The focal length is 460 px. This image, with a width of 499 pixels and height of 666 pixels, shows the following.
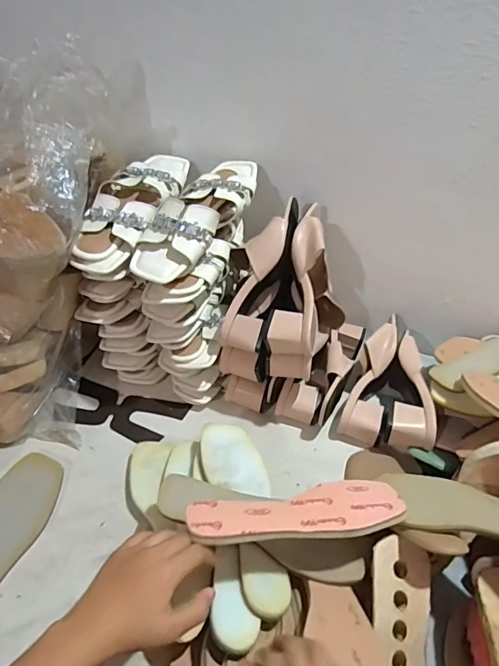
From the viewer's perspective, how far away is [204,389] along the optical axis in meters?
0.70

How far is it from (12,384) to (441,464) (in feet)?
1.91

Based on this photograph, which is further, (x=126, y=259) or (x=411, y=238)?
(x=411, y=238)

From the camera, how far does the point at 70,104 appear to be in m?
0.54

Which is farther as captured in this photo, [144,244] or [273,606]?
[144,244]

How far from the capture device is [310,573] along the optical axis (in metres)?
0.49

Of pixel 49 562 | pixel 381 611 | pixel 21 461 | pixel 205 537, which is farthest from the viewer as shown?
pixel 21 461

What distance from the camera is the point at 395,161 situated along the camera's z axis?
0.66m

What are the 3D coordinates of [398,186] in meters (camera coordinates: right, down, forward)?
(0.220, -0.217, 0.674)

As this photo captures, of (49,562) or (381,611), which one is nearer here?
(381,611)

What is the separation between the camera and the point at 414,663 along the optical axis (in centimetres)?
46.2

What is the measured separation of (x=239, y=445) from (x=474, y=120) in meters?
0.52

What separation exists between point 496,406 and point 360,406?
7.31 inches

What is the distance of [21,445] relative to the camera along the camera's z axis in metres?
0.65

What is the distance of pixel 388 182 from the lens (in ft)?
2.22

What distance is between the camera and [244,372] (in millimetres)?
707

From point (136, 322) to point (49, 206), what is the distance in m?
0.22

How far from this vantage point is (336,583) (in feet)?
1.61

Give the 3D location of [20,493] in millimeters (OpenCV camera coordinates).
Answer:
(-297, 208, 591)

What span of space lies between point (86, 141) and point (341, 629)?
65.9cm

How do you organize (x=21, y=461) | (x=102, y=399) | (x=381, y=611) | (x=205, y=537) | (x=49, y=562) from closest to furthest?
1. (x=205, y=537)
2. (x=381, y=611)
3. (x=49, y=562)
4. (x=21, y=461)
5. (x=102, y=399)

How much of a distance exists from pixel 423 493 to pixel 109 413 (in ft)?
1.50

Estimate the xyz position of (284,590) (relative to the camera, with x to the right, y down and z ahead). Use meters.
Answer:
(0.036, 0.267, 0.474)
